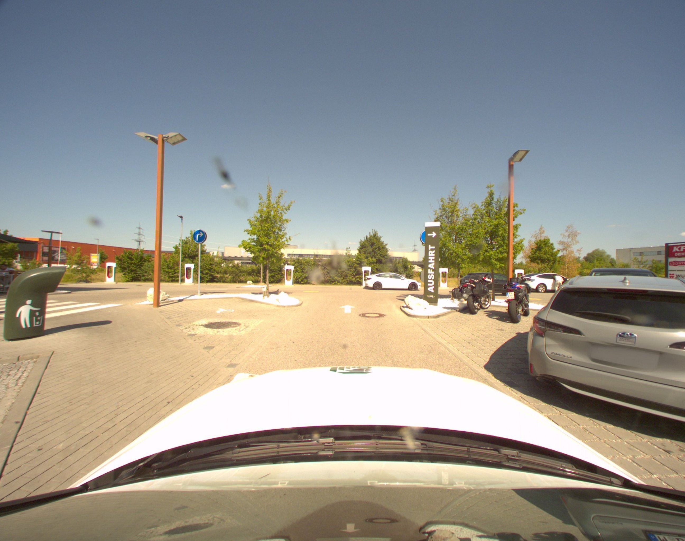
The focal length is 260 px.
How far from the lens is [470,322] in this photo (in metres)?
6.87

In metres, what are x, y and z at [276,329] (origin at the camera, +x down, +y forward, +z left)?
(1.48, 6.32, 1.74)

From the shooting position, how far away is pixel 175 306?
29.8ft

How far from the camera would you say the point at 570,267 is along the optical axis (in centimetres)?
4035

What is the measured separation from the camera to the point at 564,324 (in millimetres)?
2771

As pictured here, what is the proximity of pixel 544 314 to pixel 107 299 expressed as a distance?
14233mm

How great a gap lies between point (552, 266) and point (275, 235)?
32404mm

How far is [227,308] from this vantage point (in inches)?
356

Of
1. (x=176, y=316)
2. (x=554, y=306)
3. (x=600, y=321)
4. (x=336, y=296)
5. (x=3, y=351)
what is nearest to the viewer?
(x=600, y=321)

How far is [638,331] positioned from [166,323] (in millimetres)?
8460

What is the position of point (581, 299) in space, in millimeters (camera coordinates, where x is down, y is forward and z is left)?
(359, 3013, -2750)

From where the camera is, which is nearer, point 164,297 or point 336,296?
point 164,297

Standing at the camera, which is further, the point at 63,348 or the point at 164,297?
the point at 164,297

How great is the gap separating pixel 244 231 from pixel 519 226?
12037 mm

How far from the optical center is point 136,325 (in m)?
6.28

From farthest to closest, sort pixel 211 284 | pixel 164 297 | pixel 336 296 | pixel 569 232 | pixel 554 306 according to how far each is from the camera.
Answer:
1. pixel 569 232
2. pixel 211 284
3. pixel 336 296
4. pixel 164 297
5. pixel 554 306

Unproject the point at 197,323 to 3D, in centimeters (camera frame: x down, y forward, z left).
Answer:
(139, 665, 388)

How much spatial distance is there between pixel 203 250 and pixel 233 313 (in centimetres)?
2580

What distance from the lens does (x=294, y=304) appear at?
32.1 feet

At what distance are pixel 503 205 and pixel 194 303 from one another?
44.0ft

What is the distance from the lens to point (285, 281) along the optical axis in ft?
75.5

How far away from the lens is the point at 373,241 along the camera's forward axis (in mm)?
27696
